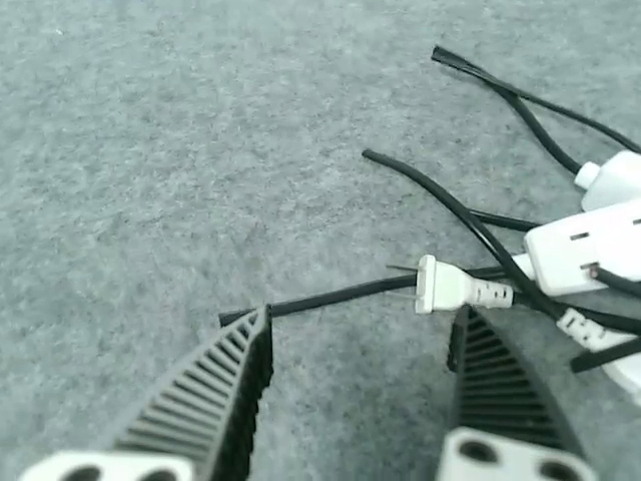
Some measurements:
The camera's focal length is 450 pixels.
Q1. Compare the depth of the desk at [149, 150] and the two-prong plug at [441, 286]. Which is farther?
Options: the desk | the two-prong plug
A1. the desk

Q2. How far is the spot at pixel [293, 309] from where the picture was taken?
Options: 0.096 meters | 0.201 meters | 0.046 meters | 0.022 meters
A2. 0.201 meters

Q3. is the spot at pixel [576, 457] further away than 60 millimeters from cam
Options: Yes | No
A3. Yes

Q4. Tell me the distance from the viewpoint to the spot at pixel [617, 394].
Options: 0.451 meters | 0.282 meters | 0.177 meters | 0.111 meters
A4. 0.177 meters

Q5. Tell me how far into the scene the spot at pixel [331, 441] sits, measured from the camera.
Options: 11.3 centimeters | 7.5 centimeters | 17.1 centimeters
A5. 17.1 centimeters

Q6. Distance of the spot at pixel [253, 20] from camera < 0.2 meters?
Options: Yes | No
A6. No

